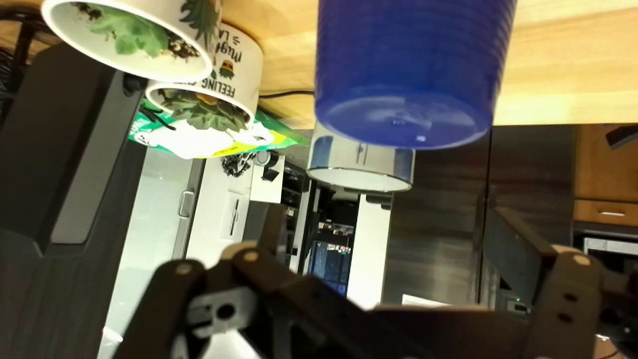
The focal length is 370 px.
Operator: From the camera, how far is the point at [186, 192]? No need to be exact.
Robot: approximately 448cm
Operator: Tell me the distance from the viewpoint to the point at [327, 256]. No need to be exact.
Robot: approximately 439cm
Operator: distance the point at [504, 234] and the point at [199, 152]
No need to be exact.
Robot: approximately 43cm
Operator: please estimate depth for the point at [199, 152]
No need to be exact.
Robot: approximately 50cm
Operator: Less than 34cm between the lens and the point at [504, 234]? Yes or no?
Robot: yes
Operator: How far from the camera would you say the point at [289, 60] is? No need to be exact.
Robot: approximately 30cm
